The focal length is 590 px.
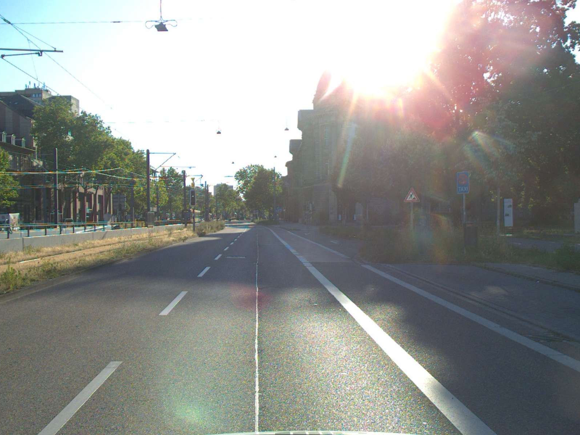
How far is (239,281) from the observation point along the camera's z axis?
13861mm

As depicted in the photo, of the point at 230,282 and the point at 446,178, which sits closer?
the point at 230,282

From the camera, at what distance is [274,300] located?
35.6ft

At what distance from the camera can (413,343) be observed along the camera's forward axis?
285 inches

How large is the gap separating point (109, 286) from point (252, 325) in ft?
18.0

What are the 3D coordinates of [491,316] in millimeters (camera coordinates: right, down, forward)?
(3157, 1476, 9171)

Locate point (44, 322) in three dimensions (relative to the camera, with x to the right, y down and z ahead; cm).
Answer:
(-351, 144, 840)

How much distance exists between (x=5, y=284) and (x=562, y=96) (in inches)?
1257

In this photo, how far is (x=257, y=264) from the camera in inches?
739

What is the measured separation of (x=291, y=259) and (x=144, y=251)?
643 centimetres

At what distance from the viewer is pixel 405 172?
107 feet

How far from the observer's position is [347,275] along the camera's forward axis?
15.5 meters

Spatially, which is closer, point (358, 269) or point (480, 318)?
point (480, 318)

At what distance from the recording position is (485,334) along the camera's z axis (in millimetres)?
7807

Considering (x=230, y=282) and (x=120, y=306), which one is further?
(x=230, y=282)

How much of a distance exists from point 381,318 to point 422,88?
39.0 meters

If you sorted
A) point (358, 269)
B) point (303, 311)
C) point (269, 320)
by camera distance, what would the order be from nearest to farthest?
point (269, 320)
point (303, 311)
point (358, 269)

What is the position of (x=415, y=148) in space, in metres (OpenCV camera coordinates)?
(6.88, -3.61, 32.08)

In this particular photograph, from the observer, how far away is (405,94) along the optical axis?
52186 mm

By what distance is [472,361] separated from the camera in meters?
6.37

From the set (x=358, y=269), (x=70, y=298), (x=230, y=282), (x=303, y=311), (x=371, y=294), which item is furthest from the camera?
(x=358, y=269)

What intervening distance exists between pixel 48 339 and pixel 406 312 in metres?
5.41

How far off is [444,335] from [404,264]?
10524 mm
